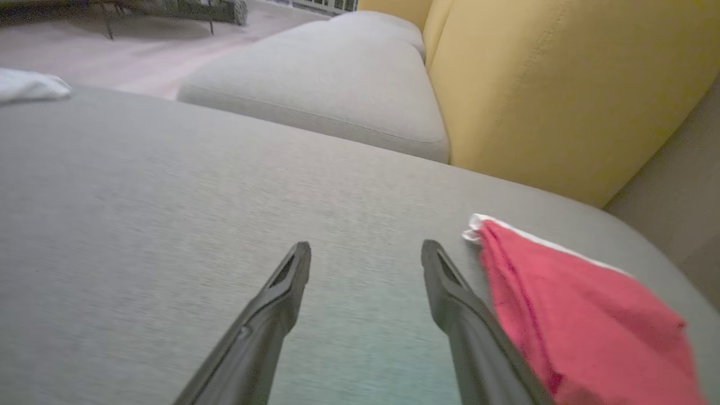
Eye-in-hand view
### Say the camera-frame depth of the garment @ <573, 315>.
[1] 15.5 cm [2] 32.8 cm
[1] 15.5 cm

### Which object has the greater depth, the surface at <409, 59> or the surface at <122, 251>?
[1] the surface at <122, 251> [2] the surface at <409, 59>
[2] the surface at <409, 59>

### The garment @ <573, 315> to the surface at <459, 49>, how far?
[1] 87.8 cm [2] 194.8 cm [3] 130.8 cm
[1] 87.8 cm

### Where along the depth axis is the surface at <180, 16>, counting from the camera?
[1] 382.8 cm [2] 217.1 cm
[2] 217.1 cm

